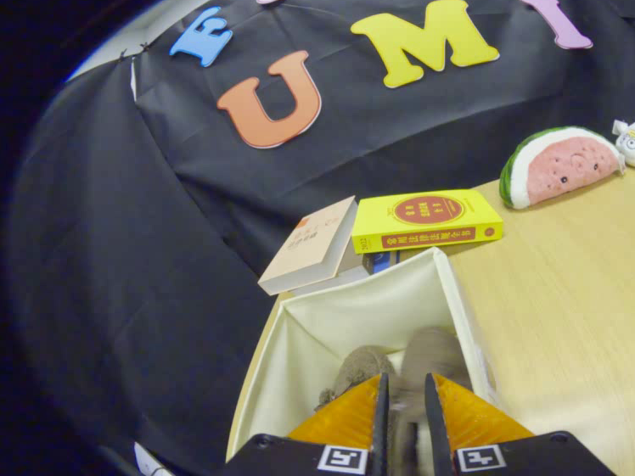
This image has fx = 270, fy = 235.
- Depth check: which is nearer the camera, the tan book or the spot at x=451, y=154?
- the tan book
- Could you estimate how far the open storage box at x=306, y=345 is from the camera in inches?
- 11.9 inches
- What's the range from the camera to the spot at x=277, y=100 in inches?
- 29.2 inches
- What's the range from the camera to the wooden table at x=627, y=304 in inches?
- 5.9 inches
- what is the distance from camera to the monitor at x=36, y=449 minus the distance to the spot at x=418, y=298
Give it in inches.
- can't see any monitor
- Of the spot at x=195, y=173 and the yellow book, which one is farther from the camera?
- the spot at x=195, y=173
